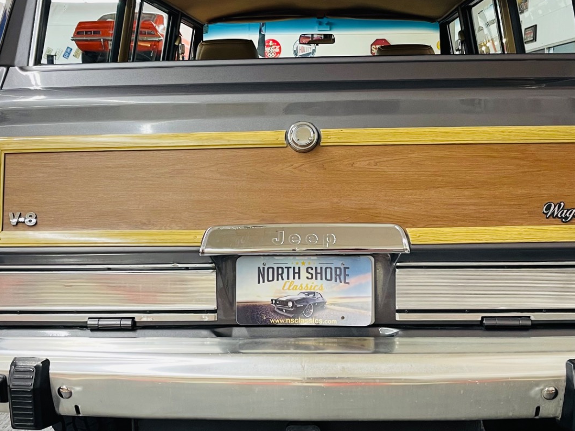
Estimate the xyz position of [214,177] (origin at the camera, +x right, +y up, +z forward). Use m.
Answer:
(-0.18, 0.10, 1.71)

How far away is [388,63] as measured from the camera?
1827 millimetres

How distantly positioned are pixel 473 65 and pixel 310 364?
2.92ft

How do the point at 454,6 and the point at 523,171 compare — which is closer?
the point at 523,171

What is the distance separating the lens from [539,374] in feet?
5.08

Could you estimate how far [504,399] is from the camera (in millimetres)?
1548

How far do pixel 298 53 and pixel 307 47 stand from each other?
4.1 inches

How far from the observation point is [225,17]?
14.0 ft

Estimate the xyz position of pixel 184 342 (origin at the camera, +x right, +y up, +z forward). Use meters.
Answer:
(-0.24, -0.29, 1.64)

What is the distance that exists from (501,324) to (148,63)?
1.16 meters

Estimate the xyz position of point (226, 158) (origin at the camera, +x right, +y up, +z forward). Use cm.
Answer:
(-15, 14, 171)

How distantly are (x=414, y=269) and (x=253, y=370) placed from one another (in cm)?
47

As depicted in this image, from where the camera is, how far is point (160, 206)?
67.7 inches

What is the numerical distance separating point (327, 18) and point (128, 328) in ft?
9.47

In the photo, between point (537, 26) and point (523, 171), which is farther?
point (537, 26)

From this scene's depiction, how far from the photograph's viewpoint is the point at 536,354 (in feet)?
5.16

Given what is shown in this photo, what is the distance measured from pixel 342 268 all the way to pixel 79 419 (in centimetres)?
88

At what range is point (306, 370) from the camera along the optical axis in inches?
61.0

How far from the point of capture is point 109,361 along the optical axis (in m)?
1.59

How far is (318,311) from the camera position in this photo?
1.72 meters
